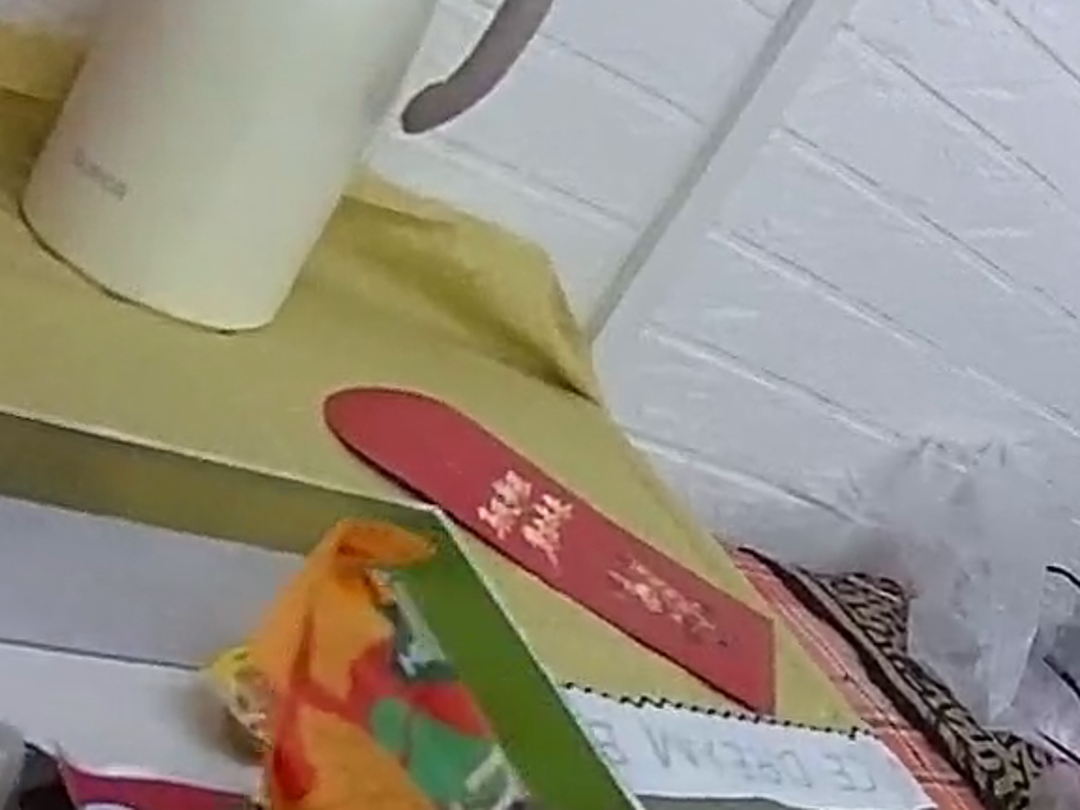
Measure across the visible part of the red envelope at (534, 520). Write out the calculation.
Real span: about 23.1 cm
Opposite edges: (339, 390), (776, 681)
Span in pixels = sqrt((776 - 339)^2 + (681 - 390)^2) = 525 px
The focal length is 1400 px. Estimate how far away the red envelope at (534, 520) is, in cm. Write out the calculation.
Depth = focal length * real span / span in pixels = 1400 * 23.1 / 525 = 61.6 cm
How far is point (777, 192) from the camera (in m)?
0.849
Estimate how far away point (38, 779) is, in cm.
28.2
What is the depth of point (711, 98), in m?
0.790
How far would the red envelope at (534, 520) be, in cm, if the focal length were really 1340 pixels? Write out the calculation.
Depth = focal length * real span / span in pixels = 1340 * 23.1 / 525 = 59.0 cm
